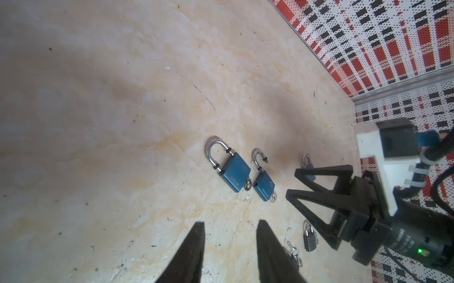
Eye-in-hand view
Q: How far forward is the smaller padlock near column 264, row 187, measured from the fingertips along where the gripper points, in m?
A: Estimated 0.150 m.
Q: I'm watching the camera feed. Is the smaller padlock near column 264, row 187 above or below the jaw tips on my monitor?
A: The smaller padlock near column 264, row 187 appears above the jaw tips in the photo.
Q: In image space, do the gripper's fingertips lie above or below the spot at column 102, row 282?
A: In the camera image, the gripper's fingertips are above the spot at column 102, row 282.
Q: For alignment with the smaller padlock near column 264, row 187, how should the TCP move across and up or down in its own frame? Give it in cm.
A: The gripper should go 6.1 cm to the right and 10.5 cm down.
